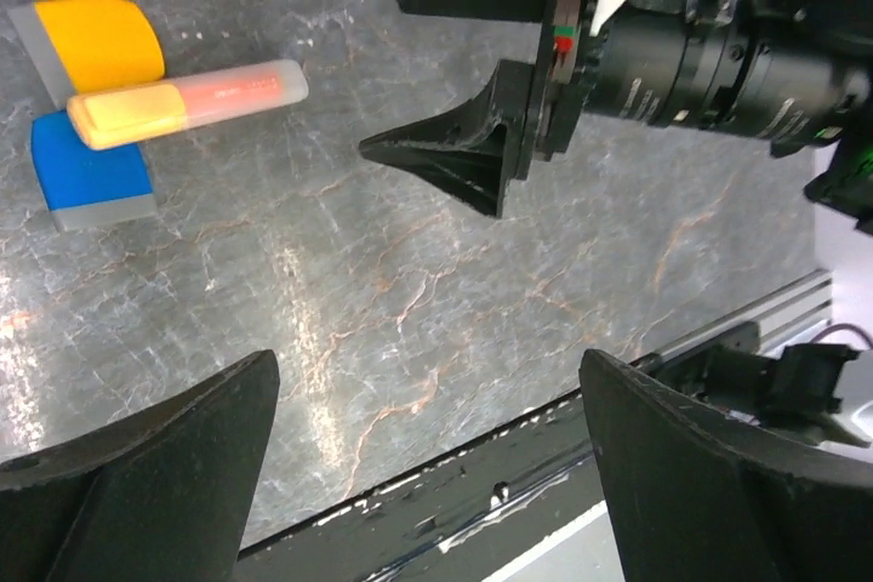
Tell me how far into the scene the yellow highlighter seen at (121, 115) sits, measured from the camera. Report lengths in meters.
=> 0.228 meters
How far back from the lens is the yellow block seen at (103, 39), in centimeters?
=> 23.4 centimeters
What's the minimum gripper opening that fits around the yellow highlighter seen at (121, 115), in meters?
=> 0.023 meters
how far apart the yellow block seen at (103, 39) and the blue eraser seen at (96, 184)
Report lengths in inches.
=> 2.6 inches
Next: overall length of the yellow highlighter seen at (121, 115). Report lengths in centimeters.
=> 11.7 centimeters
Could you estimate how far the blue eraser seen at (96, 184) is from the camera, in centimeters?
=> 23.8 centimeters
